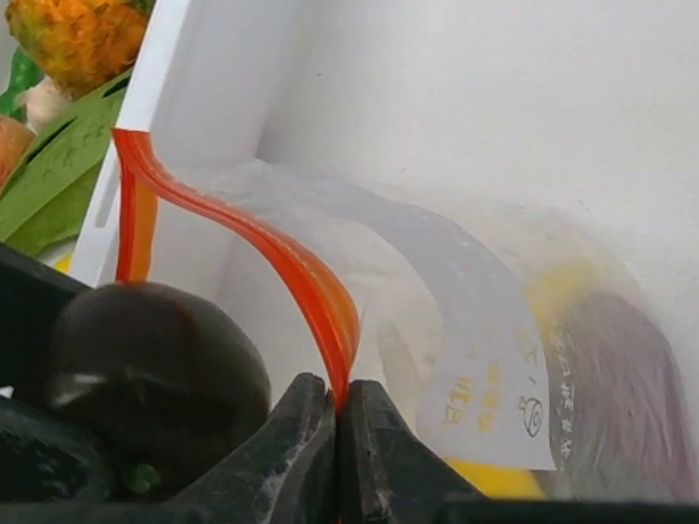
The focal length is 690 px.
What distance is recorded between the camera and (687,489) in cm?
32.2

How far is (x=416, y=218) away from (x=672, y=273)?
0.483ft

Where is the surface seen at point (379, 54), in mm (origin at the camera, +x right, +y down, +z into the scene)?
(20, -139, 472)

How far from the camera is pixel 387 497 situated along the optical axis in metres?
0.080

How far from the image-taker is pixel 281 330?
16.89 inches

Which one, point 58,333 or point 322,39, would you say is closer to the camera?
point 58,333

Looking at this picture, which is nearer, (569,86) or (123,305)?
(123,305)

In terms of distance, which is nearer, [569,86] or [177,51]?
[177,51]

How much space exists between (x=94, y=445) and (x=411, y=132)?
344 mm

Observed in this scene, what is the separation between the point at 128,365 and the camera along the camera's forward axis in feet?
0.462

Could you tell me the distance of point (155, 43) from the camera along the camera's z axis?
0.343 metres

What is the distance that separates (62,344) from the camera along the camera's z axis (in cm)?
14.5

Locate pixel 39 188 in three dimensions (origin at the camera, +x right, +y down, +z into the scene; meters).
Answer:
(-0.217, -0.051, 0.481)

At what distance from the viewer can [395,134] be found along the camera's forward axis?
1.468 ft

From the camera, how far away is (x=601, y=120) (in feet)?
1.313

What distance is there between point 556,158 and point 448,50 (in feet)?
0.354

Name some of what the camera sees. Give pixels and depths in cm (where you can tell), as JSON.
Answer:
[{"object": "zipper strip", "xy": [230, 223]}, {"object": "long green pod", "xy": [54, 175], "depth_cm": 47.8}, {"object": "dark fruit", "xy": [158, 375], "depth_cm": 14.2}]

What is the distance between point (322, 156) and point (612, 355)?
0.223 meters
